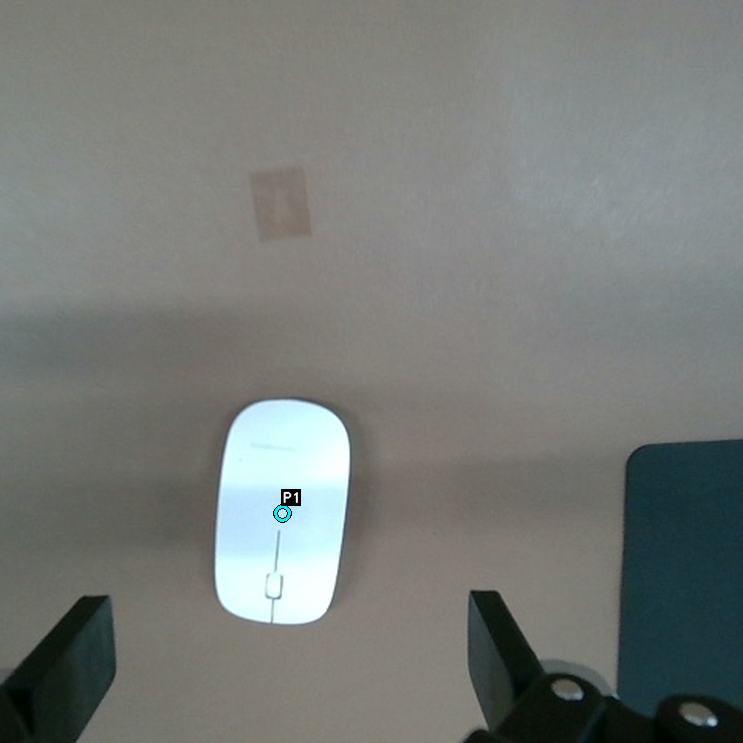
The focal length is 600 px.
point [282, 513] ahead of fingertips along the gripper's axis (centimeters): 12.0
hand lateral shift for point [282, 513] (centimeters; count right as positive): -1.3
